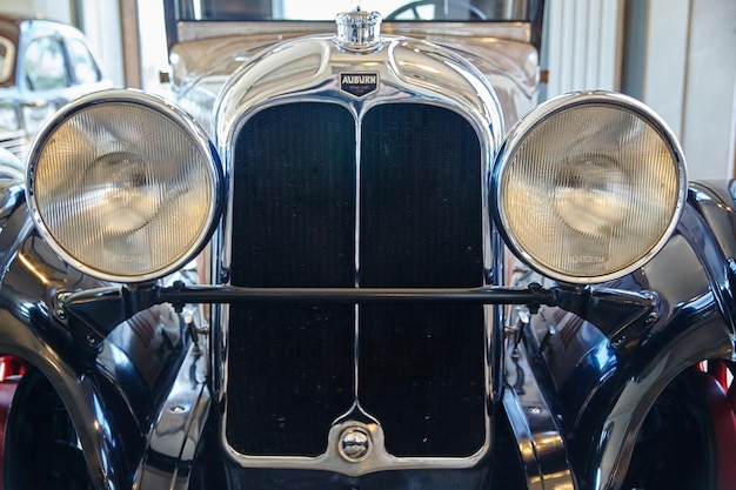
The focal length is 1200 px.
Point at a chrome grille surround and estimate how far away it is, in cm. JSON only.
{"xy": [393, 88], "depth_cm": 180.6}
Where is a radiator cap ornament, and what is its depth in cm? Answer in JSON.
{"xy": [359, 29], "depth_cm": 187.1}
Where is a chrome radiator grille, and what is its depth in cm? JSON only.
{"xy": [390, 250], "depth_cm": 184.9}
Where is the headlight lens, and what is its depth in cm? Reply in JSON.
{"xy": [588, 187], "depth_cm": 169.4}
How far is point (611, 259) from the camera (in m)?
1.693
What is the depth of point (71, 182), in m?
1.674
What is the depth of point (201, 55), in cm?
260.2
